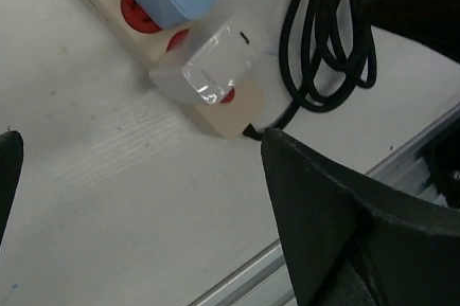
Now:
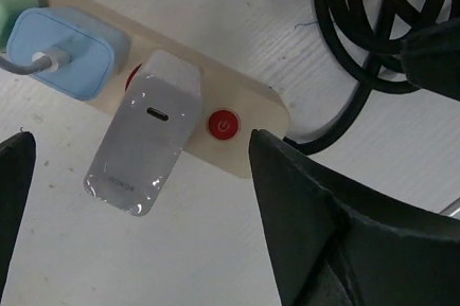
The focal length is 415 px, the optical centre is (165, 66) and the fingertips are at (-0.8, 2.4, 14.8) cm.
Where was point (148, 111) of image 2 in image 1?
[240, 34]
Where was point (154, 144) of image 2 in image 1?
[237, 56]
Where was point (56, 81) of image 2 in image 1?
out of view
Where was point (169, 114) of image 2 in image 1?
[250, 41]
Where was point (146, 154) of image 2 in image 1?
[231, 61]
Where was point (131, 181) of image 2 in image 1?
[215, 77]
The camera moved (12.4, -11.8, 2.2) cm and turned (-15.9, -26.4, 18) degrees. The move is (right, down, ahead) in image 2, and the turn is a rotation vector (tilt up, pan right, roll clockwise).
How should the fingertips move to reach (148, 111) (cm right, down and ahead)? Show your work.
In image 1: (240, 34)
Lens distortion: small
With the camera's turn undone = (240, 34) rotated by (15.9, 26.4, -18) degrees = (447, -176)
Parallax in x = 447 − 148 = 299 px
Pixels from centre = 447 − 165 = 282 px
Depth = (focal length × move right − pixels from centre × move ahead) / parallax = (415 × 12.4 − 282 × 2.2) / 299 = (5146 − 620.4) / 299 = 4525.6 / 299 = 15.1 cm
Right of the camera = (x − centre x) × depth / focal length = (148 − 165) × 15.1 / 415 = -0.6 cm
Down from the camera = (y − centre y) × depth / focal length = (111 − 66) × 15.1 / 415 = 1.6 cm
From the fingertips = (right, down, depth) − fingertips = (-0.6, 1.6, 15.1) − (-0.8, 2.4, 14.8) = (0.2, -0.8, 0.3) cm
If I closed now, would that point be between the fingertips? maybe
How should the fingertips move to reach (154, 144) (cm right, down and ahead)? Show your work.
In image 1: (237, 56)
Lens distortion: small
With the camera's turn undone = (237, 56) rotated by (15.9, 26.4, -18) degrees = (448, -145)
Parallax in x = 448 − 154 = 294 px
Pixels from centre = 448 − 165 = 283 px
Depth = (focal length × move right − pixels from centre × move ahead) / parallax = (415 × 12.4 − 283 × 2.2) / 294 = (5146 − 622.6) / 294 = 4523.4 / 294 = 15.4 cm
Right of the camera = (x − centre x) × depth / focal length = (154 − 165) × 15.4 / 415 = -0.4 cm
Down from the camera = (y − centre y) × depth / focal length = (144 − 66) × 15.4 / 415 = 2.9 cm
From the fingertips = (right, down, depth) − fingertips = (-0.4, 2.9, 15.4) − (-0.8, 2.4, 14.8) = (0.4, 0.5, 0.6) cm
If I closed now, would that point be between the fingertips? yes
